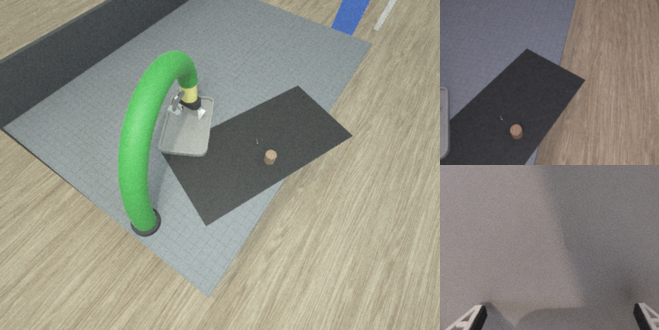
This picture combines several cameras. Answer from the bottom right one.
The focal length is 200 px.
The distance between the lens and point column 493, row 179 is 0.084 m.
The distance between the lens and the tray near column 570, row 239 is 0.095 m.
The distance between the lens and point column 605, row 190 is 0.084 m.
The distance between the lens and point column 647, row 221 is 0.089 m.
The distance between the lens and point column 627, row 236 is 0.092 m.
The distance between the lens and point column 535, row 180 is 0.084 m.
